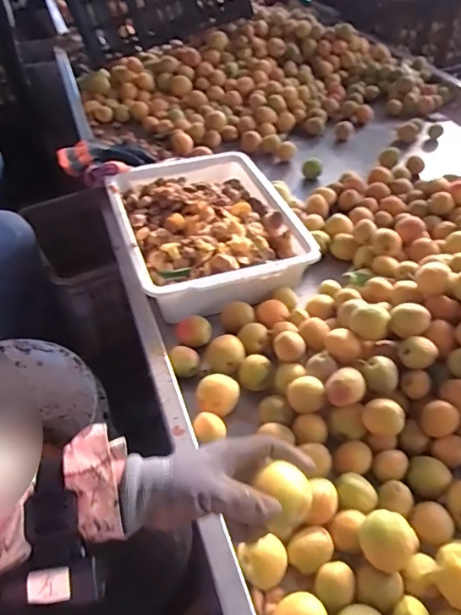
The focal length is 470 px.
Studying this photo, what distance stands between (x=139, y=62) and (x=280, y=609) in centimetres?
138.7

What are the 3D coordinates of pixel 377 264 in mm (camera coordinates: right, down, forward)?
(243, -69, 768)

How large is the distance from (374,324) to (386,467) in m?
0.176

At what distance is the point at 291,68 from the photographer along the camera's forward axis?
1.391 meters

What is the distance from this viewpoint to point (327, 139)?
118.8 centimetres

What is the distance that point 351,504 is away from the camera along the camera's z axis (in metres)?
0.499

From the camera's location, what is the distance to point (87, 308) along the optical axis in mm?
1131

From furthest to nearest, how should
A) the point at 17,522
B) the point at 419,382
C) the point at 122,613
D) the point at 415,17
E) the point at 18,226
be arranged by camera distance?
the point at 415,17 → the point at 18,226 → the point at 419,382 → the point at 122,613 → the point at 17,522

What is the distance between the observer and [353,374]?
0.559 m

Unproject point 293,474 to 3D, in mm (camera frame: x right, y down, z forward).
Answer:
(54, 141, 389)

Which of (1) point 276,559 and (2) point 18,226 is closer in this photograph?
(1) point 276,559

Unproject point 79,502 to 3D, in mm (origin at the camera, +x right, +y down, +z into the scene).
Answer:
(-112, 146, 353)

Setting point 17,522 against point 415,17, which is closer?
point 17,522

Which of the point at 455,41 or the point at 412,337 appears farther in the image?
the point at 455,41

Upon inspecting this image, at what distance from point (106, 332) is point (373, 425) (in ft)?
2.721

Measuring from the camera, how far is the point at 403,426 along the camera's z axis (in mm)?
533

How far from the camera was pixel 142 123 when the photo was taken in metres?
1.249

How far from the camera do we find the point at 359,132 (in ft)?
3.986

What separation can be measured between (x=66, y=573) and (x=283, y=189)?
29.75 inches

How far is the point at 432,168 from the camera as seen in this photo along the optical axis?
121.7cm

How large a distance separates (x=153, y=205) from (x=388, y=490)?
588mm

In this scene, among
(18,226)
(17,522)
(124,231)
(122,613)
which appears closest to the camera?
(17,522)

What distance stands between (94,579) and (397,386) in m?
0.394
